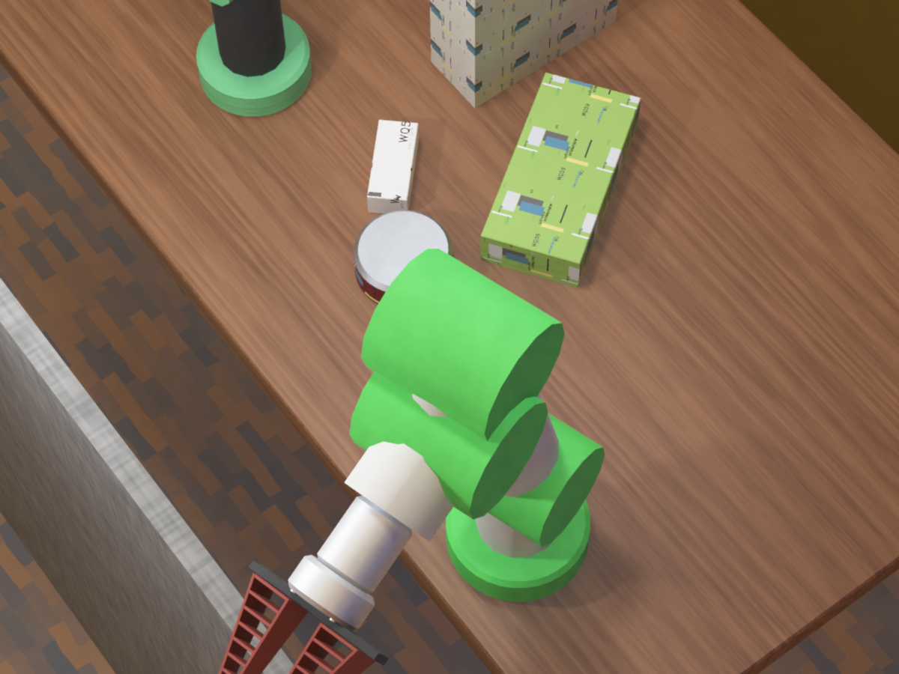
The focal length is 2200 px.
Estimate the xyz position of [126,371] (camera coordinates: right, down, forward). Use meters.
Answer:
(-0.384, 0.041, 2.615)

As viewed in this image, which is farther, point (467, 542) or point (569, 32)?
point (569, 32)

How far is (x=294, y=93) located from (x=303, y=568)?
69.0 cm

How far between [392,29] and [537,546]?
1.845ft

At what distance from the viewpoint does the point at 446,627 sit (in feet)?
8.027

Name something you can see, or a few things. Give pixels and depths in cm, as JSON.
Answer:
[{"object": "box", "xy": [392, 166], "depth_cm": 192.8}]

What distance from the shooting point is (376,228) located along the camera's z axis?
1884 millimetres

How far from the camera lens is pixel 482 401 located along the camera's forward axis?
133.9 cm

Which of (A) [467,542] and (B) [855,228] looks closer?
(A) [467,542]

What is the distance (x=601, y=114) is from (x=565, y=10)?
105 mm

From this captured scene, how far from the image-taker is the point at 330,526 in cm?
251.0

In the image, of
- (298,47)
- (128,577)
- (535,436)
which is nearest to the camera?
(535,436)

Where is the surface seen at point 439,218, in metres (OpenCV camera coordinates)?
(-0.009, -0.104, 1.930)

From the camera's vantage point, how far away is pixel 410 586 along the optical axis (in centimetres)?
247.2

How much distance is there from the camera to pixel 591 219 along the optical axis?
1.880 metres

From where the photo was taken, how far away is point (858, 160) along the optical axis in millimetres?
1957

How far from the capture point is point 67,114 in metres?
1.990

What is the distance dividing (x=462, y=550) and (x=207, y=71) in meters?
0.523
